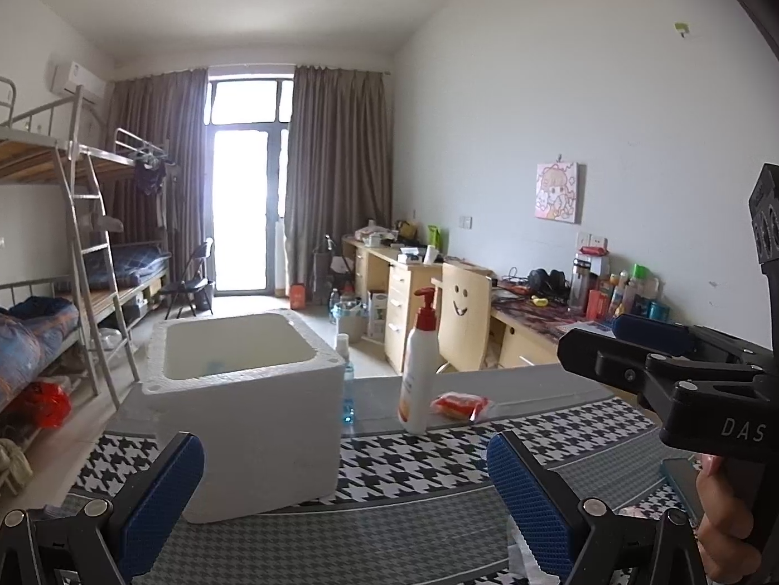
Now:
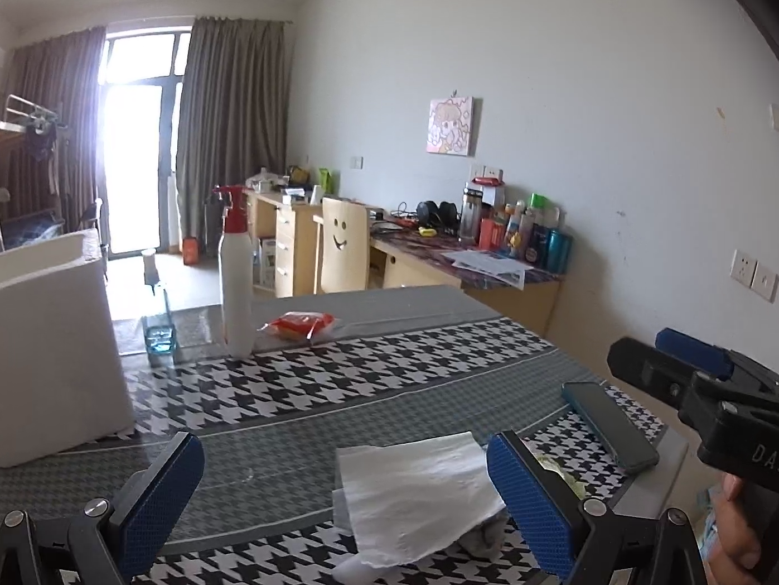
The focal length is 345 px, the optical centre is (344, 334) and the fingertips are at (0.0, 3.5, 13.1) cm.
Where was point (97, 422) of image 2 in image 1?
[306, 491]
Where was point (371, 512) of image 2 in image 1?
[538, 561]
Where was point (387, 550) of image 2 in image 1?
out of view
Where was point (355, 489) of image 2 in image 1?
[526, 545]
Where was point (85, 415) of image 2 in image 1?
[298, 485]
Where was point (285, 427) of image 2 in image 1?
[465, 497]
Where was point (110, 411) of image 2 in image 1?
[320, 482]
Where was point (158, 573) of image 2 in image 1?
out of view
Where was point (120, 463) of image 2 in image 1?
[329, 525]
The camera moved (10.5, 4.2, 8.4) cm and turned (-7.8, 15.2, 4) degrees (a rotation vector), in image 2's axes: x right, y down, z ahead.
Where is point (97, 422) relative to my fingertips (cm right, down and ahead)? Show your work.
Same point in image 1: (306, 491)
Lens distortion: too large to triangulate
Depth ≈ 24.4 cm
Right of the camera ≈ -22.3 cm
Down from the camera ≈ 8.0 cm
Offset = (right, down, depth) - fingertips = (-22.3, 8.0, 24.4) - (0.0, 3.5, 13.1) = (-22.3, 4.5, 11.3) cm
Between the fingers? no
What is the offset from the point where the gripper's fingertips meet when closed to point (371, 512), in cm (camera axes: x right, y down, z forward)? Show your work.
Same point in image 1: (538, 561)
Lens distortion: too large to triangulate
Depth ≈ 20.9 cm
Right of the camera ≈ 1.8 cm
Down from the camera ≈ 12.0 cm
Offset = (right, down, depth) - fingertips = (1.8, 12.0, 20.9) - (0.0, 3.5, 13.1) = (1.8, 8.5, 7.8) cm
Between the fingers? no
